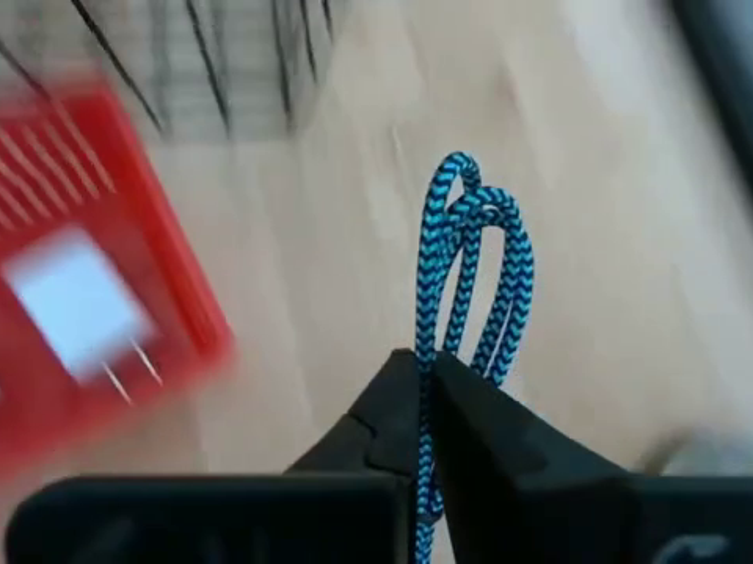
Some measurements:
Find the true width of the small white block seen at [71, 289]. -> The small white block seen at [71, 289] is approximately 3.5 cm in width.
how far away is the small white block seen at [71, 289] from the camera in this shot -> Judging by eye, the small white block seen at [71, 289] is 19.2 cm from the camera.
